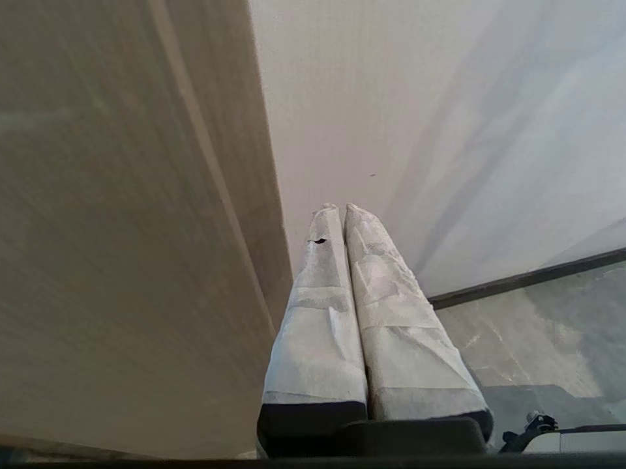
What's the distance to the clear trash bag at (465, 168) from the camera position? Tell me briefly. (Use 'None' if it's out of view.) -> None
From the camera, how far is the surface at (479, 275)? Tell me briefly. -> From the viewpoint of this photo, the surface at (479, 275) is 28.9 inches away.
